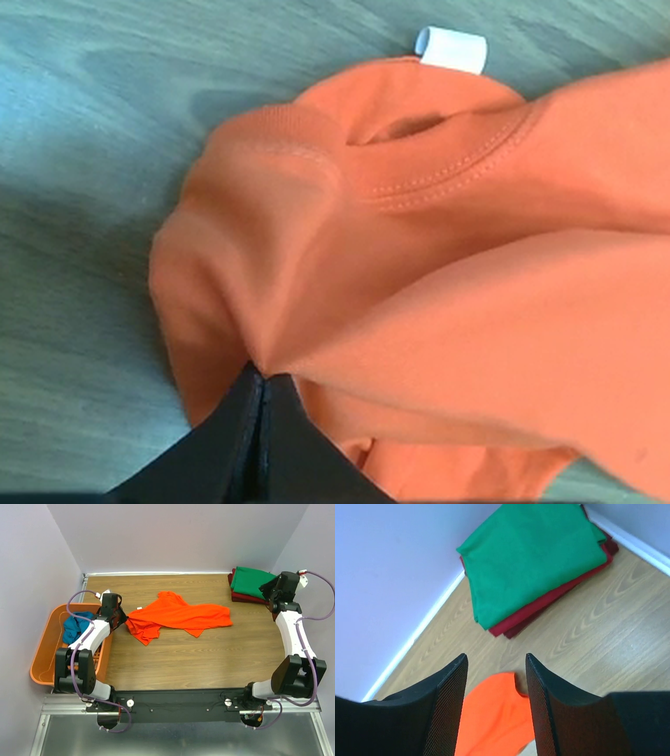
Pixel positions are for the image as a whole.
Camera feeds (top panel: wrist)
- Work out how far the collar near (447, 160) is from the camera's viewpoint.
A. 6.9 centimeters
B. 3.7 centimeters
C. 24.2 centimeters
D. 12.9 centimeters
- C
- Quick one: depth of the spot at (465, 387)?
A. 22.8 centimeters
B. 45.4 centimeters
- A
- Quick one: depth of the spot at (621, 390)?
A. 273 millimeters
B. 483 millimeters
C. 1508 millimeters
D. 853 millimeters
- A
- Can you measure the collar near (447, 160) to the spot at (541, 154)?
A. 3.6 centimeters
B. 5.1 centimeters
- A
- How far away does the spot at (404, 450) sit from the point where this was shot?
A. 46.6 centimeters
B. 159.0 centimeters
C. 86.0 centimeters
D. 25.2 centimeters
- D
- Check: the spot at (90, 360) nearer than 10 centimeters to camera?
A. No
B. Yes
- A
